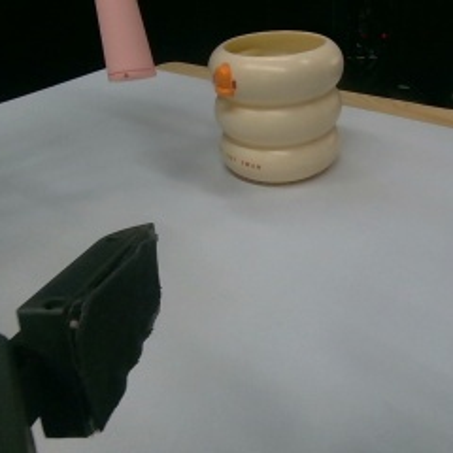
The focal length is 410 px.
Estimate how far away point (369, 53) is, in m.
1.79
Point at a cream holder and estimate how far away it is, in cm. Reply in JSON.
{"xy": [278, 68], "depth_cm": 27.5}
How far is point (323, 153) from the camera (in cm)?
32.4
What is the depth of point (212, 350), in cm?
20.8
